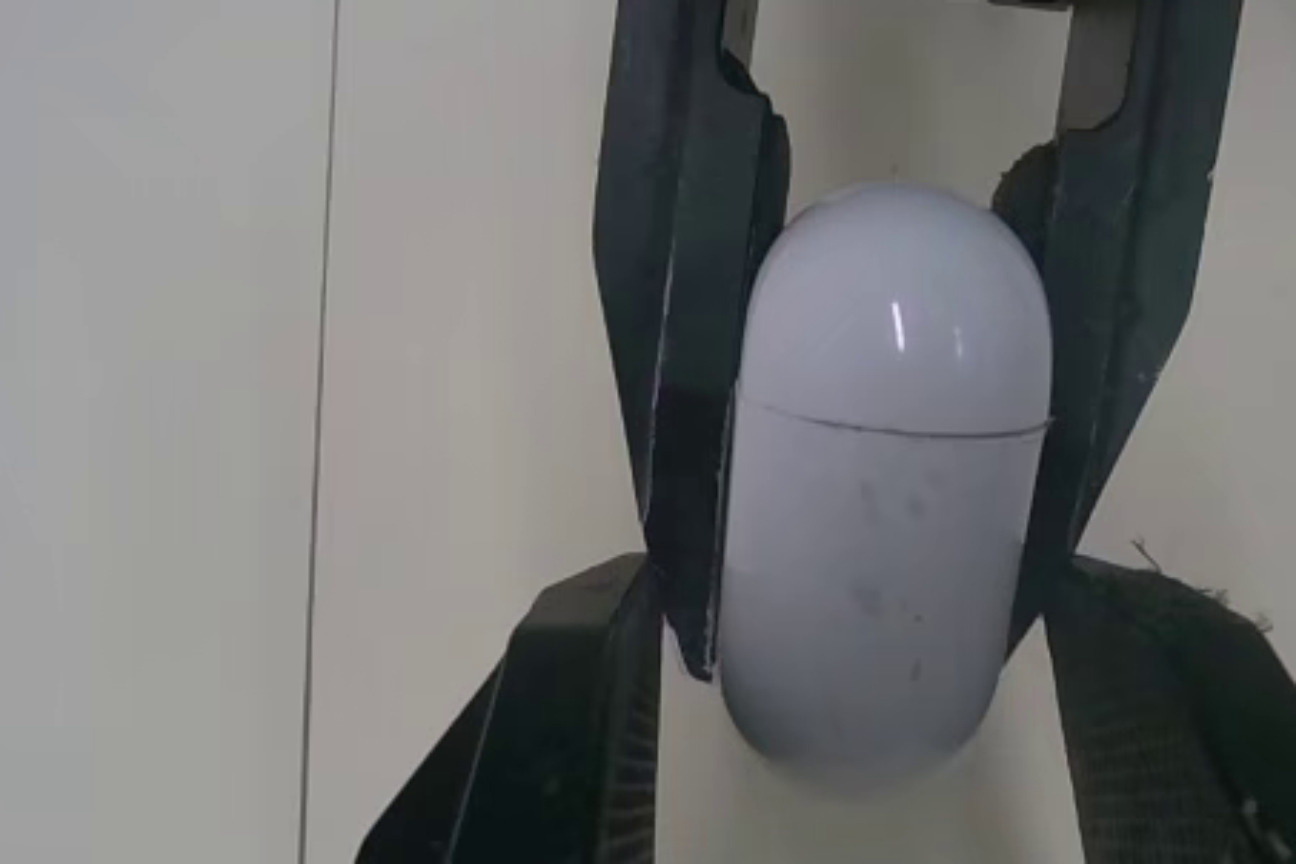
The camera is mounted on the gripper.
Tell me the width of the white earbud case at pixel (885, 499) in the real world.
~2 cm.
